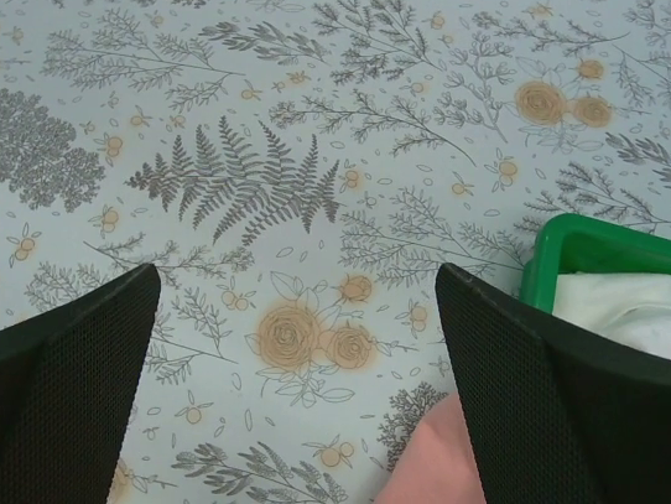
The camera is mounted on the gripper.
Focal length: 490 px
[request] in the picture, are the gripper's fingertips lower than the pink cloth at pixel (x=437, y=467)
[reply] No.
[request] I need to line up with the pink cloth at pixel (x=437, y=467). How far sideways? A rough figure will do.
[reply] It's 8 cm right.
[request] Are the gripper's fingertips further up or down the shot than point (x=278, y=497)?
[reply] The gripper's fingertips are further up in the shot.
